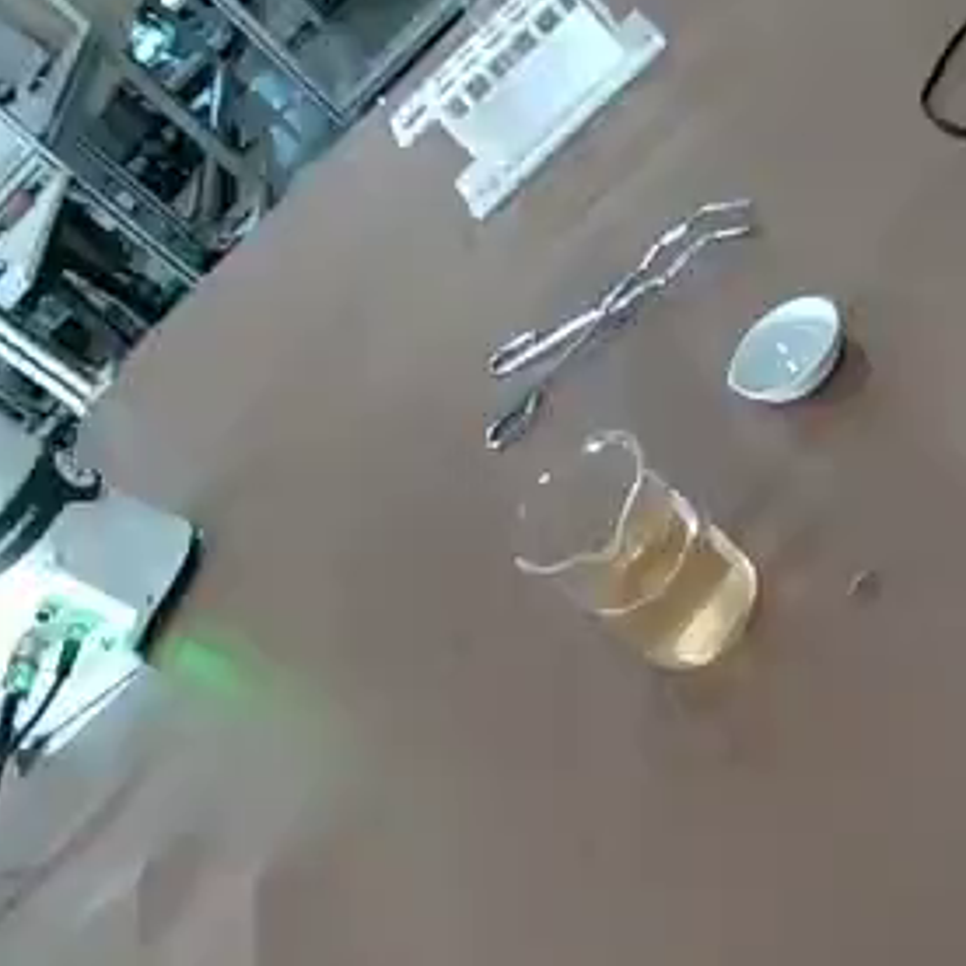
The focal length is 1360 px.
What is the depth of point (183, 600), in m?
1.122
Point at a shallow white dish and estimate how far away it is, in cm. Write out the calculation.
Location: (785, 358)
Edges: (746, 398), (835, 309)
Apparent size = sqrt((835 - 746)^2 + (398 - 309)^2) = 126 px
True size: about 6.5 cm
Depth = focal length * true size / apparent size = 1360 * 6.5 / 126 = 70.2 cm
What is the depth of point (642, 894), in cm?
59.0
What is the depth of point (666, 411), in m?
0.802
